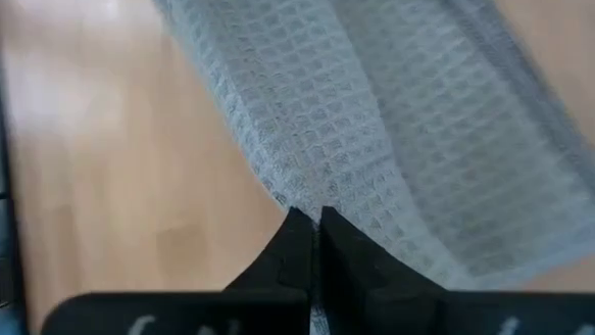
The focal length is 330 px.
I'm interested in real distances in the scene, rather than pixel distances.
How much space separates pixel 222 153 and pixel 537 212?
0.496 feet

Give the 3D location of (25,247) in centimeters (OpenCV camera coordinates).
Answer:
(-26.2, 7.7, 30.6)

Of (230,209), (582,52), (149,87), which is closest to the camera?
(582,52)

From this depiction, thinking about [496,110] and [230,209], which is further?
[230,209]

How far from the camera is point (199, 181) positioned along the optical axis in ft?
0.660

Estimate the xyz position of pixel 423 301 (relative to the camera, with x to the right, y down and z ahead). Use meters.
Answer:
(0.015, 0.016, 0.039)

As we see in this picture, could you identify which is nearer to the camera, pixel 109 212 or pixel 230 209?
pixel 230 209

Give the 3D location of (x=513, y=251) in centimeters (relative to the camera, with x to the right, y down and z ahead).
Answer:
(8.1, 3.2, 12.5)

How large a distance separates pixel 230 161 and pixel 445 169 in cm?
11.4

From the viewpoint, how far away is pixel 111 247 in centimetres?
24.3

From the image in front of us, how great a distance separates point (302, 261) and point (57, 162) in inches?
11.59

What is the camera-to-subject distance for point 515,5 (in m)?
0.127

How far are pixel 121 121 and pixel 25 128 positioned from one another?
0.146m

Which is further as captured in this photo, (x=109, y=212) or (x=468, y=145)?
(x=109, y=212)

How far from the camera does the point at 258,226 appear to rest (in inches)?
7.17

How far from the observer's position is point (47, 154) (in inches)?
11.17

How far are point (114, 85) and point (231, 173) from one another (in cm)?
12.4

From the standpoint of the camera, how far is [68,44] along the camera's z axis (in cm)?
26.4

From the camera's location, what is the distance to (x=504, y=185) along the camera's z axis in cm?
12.7

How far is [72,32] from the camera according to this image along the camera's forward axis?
26.2 centimetres

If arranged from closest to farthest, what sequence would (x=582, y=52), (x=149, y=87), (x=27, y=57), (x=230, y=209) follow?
(x=582, y=52) → (x=230, y=209) → (x=149, y=87) → (x=27, y=57)

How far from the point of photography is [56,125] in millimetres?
276

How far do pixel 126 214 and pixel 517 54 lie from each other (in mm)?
246
